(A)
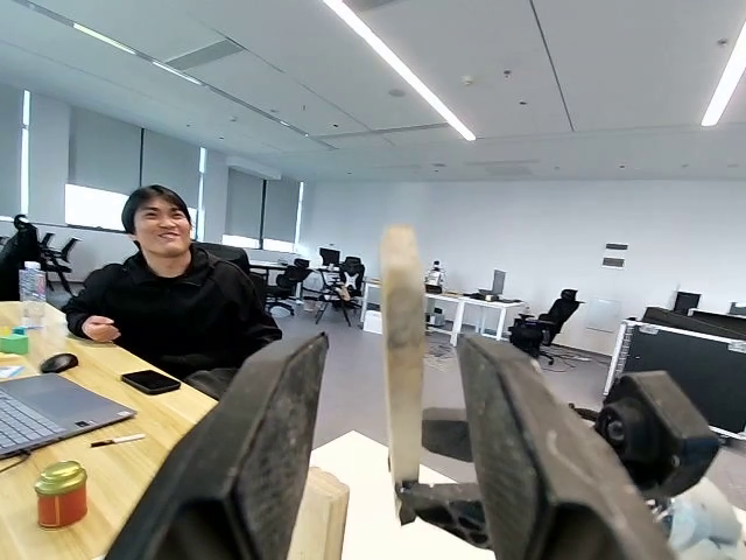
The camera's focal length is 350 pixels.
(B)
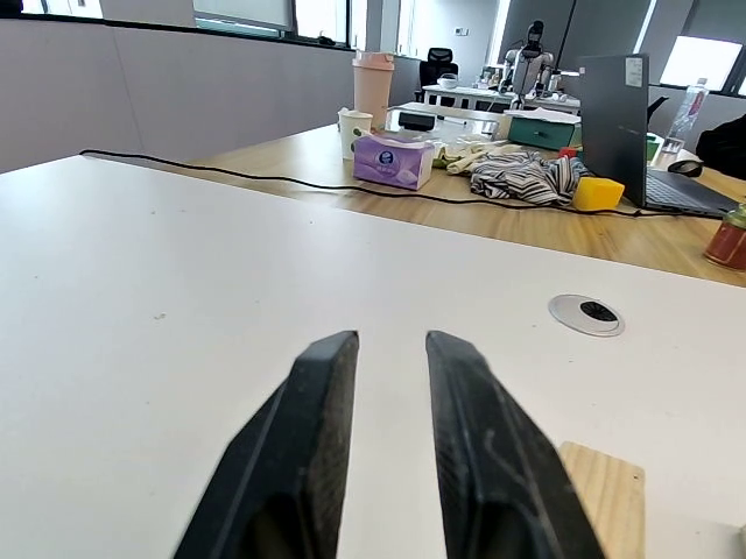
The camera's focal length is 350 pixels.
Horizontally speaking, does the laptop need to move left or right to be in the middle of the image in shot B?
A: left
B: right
A
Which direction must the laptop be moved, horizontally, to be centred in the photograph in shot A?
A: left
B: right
B
